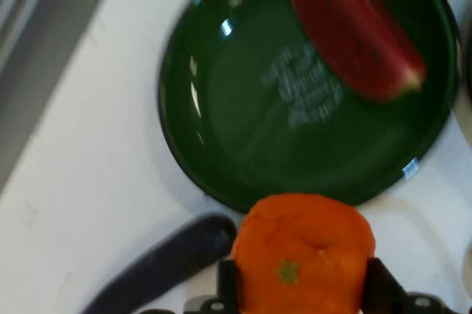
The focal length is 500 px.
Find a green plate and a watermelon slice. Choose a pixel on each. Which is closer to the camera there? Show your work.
Green plate: at (261, 121), depth ≈ 38.8 cm
Watermelon slice: at (360, 40), depth ≈ 34.8 cm
Depths: 34.8 < 38.8
Closer to the camera: watermelon slice
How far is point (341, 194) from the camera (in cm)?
36.7
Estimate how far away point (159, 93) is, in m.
0.40
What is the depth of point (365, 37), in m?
0.34
